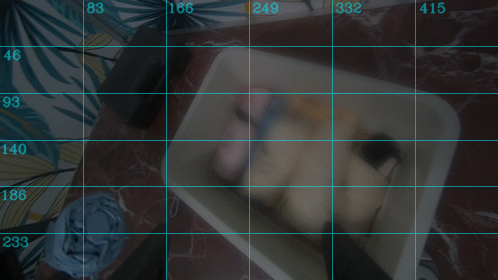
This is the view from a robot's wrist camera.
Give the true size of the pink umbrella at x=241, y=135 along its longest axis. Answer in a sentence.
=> Physically, the pink umbrella at x=241, y=135 is about 0.156 m in length.
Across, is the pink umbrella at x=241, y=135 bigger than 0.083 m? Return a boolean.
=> False
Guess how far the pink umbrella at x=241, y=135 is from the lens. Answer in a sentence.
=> The scene depth at the pink umbrella at x=241, y=135 is 0.340 m.
